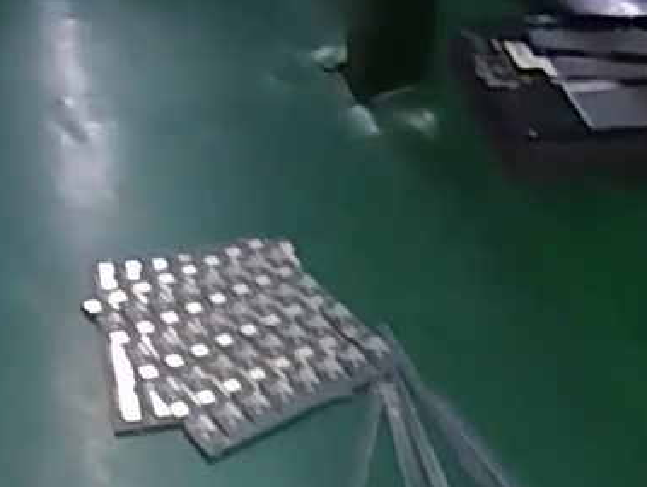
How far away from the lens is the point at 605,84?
623 millimetres

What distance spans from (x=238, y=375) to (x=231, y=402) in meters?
0.016

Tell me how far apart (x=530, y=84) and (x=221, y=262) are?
23.0cm

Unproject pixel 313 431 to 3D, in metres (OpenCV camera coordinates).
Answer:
(-0.004, 0.072, 0.420)

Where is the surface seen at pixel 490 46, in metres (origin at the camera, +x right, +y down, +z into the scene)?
(0.102, -0.120, 0.650)

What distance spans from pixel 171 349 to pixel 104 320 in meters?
0.036

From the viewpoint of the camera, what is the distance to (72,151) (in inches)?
22.73

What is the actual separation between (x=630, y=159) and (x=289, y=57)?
0.223 m

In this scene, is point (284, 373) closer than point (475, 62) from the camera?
Yes

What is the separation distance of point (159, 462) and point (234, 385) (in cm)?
4.6

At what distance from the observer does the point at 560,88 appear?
619 millimetres

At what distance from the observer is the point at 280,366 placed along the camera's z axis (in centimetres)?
44.5

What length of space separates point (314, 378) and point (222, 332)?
0.047 meters

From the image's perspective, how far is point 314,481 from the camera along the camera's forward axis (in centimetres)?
40.0

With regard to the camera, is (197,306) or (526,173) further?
(526,173)

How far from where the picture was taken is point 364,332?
0.464m

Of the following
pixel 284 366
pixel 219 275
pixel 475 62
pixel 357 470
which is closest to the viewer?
pixel 357 470

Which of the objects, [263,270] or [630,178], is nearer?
[263,270]

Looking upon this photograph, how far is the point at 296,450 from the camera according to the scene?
413 mm

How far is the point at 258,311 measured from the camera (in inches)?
18.64

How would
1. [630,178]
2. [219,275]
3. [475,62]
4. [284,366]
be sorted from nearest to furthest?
[284,366], [219,275], [630,178], [475,62]

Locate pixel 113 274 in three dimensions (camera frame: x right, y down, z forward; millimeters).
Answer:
(-96, 14, 493)

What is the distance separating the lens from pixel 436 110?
599mm
